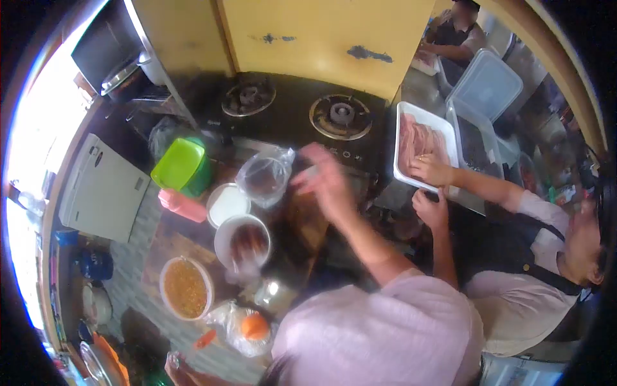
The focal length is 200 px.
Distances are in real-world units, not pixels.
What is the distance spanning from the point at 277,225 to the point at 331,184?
0.377 m

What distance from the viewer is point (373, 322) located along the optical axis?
0.627 ft

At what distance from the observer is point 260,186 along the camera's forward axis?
1.821 feet

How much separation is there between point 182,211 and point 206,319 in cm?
35.8

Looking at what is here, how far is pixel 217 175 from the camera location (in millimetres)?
702

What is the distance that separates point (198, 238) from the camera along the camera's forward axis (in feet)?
2.283

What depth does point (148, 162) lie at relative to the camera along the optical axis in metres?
1.268

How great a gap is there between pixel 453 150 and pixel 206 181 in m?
0.894

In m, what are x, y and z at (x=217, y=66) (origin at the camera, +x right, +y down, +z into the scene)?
(-0.509, -0.724, 0.795)

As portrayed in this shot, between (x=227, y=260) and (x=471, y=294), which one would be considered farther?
(x=227, y=260)

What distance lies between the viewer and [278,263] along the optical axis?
24.11 inches

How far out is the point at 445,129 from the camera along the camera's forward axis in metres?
0.561

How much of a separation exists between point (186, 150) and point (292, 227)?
449mm

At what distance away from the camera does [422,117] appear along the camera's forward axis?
0.581 m

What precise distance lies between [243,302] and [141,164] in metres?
1.611

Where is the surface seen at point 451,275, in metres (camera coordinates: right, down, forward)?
(0.348, 0.187, 0.373)

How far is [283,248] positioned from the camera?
2.047 feet

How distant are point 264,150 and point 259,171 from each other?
7.0cm

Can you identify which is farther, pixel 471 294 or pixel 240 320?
pixel 240 320

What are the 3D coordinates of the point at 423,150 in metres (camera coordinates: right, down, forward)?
(0.354, -0.159, 0.537)
